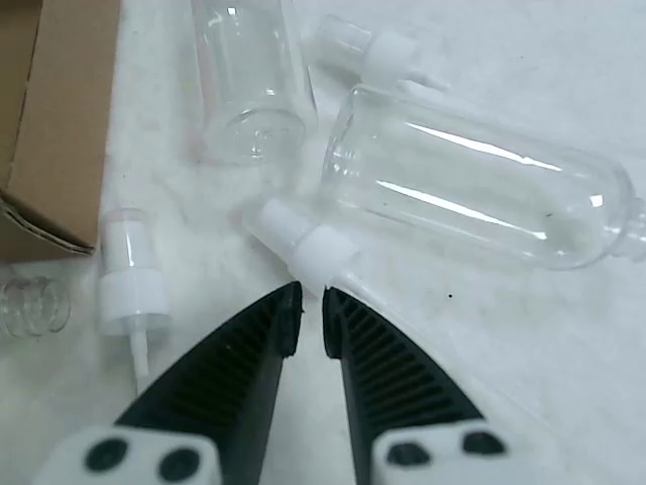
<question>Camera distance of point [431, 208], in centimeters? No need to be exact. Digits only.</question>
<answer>19</answer>
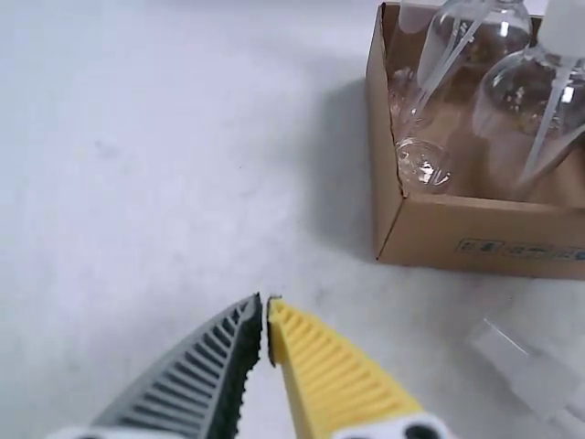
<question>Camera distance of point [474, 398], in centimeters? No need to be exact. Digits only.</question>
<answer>22</answer>
